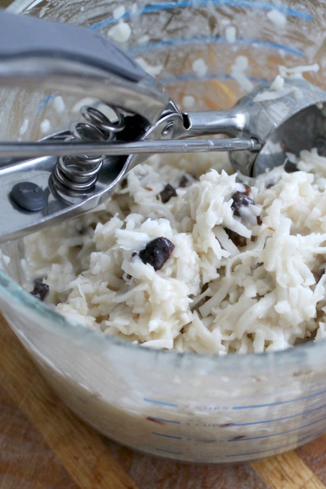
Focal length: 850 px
Prompt: Depth to the metal spring, please.
A) 29.9 cm
B) 50.4 cm
C) 85.1 cm
Response: A)

Prompt: What does the metal spring measure across? Use cm.
Response: 1.5 cm

Prompt: longest dimension the metal spring
A) 9.0 cm
B) 5.4 cm
C) 3.2 cm
Response: C)

